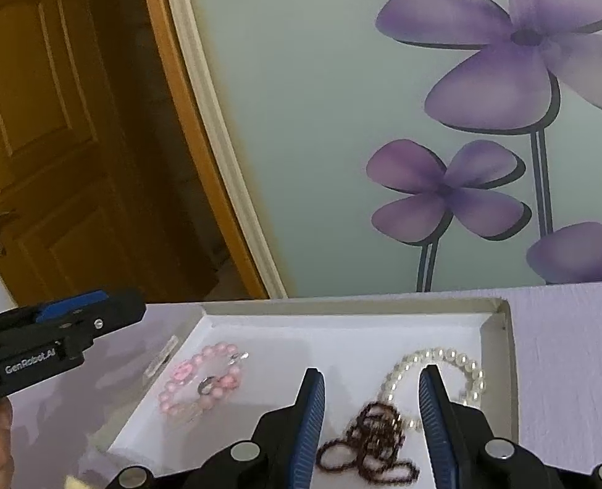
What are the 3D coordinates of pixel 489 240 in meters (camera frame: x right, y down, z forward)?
(0.330, -0.012, 0.615)

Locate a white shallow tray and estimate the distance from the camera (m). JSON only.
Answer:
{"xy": [261, 314], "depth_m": 0.356}

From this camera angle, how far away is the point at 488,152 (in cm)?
54.3

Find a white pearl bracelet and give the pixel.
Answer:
(440,355)

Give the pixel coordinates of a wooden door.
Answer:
[26, 128]

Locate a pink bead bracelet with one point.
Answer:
(199, 379)

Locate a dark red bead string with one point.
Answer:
(369,447)

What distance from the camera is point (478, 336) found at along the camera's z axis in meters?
0.257

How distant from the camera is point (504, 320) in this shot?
0.246 meters

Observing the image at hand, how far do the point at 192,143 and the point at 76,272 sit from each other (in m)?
0.976

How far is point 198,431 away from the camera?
265mm

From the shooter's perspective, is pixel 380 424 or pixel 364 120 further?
pixel 364 120

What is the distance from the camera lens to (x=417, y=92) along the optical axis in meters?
0.540

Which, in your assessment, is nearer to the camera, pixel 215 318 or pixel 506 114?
pixel 215 318

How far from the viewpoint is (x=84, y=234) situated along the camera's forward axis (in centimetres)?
137.3

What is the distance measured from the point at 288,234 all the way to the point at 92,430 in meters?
0.536

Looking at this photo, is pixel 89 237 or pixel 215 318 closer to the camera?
pixel 215 318

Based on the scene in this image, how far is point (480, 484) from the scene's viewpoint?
2.45 inches

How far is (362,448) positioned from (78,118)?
5.443 ft

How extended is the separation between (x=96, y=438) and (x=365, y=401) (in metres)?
0.259

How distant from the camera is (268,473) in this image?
75 millimetres

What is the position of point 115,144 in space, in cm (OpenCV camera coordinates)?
(-86.1, -46.4, 156.3)
